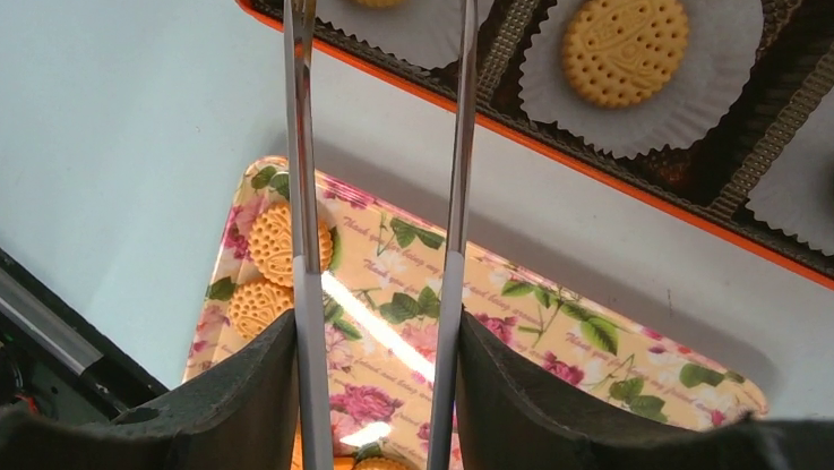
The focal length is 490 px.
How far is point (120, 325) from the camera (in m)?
0.339
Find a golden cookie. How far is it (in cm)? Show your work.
Pixel: (627, 34)
Opposite edges: (562, 48), (685, 48)
Apparent size = 685 - 562 = 123 px
Physical size ≈ 4.8 cm
Depth = focal length × physical size / apparent size = 490 × 4.8 / 123 = 19.1 cm
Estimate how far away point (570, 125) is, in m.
0.209
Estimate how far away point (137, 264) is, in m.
0.317
